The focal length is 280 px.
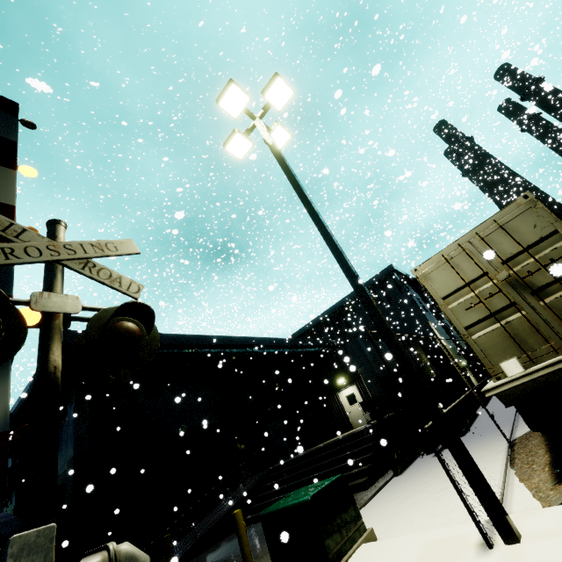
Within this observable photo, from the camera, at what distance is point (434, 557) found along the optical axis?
370cm

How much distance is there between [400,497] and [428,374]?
23.7 meters

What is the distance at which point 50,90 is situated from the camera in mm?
1412

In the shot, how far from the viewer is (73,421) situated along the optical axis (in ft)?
41.6

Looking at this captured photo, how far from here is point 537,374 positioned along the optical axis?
4.52m

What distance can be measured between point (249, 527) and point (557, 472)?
11120mm

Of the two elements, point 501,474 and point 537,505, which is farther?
point 501,474

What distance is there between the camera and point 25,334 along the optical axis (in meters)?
2.45

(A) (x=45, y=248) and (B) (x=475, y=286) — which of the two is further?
(B) (x=475, y=286)

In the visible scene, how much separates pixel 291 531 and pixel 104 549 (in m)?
4.19

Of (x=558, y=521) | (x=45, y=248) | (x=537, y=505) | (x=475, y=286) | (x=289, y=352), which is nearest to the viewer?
(x=45, y=248)

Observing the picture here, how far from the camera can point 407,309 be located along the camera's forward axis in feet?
109

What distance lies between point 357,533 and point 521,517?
2.79 m

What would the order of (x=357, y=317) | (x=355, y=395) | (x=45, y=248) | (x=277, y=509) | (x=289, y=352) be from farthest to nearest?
1. (x=357, y=317)
2. (x=289, y=352)
3. (x=355, y=395)
4. (x=277, y=509)
5. (x=45, y=248)

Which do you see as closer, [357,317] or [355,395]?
[355,395]

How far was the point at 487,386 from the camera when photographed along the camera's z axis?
4.99 meters

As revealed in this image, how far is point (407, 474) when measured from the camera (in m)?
9.12

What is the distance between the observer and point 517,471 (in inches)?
222

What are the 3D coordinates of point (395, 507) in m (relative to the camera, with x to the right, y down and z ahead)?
(2.70, 5.35, 6.62)

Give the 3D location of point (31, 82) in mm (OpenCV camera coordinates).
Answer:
(-1208, -961, 1358)

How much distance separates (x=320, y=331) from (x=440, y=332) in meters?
15.2

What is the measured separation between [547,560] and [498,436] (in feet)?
24.9

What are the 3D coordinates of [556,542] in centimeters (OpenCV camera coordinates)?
(294, 279, 300)
